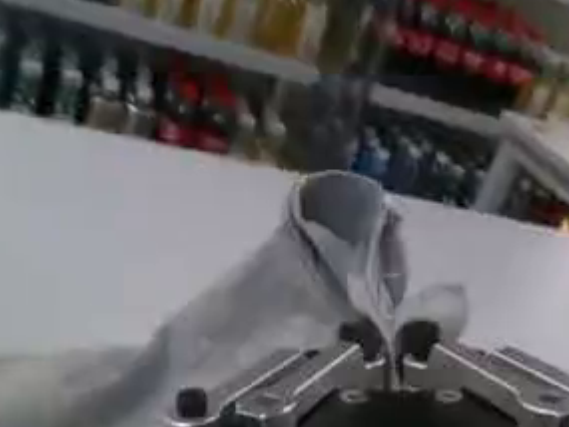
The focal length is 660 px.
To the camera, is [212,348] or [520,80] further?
[520,80]

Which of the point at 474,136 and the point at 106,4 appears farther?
the point at 474,136

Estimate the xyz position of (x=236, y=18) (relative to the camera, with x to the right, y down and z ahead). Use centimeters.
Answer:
(-9.4, -39.2, 131.7)

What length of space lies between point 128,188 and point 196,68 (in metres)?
1.016

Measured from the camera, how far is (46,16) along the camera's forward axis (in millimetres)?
1422

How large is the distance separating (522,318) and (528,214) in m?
1.272

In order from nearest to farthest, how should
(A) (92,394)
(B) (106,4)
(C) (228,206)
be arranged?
(A) (92,394), (C) (228,206), (B) (106,4)

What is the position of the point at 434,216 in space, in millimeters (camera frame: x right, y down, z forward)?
(157, 3, 679)

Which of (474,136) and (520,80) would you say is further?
(474,136)

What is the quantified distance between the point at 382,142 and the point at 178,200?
1.130 m

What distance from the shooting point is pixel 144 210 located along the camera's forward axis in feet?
1.635

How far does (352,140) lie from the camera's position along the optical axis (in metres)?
1.378

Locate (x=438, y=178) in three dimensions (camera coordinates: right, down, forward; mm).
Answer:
(380, -87, 1591)

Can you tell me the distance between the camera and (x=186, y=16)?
1.304 metres

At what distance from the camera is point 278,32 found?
4.451ft

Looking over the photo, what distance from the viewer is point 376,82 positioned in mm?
1437

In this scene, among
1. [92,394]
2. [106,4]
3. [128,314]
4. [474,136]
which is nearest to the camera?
[92,394]

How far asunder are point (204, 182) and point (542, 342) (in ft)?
1.010

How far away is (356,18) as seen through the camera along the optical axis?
1.287 metres

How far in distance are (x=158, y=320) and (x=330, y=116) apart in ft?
3.340

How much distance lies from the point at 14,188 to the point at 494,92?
4.327 feet

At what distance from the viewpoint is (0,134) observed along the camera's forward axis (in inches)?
20.79

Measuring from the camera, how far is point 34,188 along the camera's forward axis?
18.71 inches
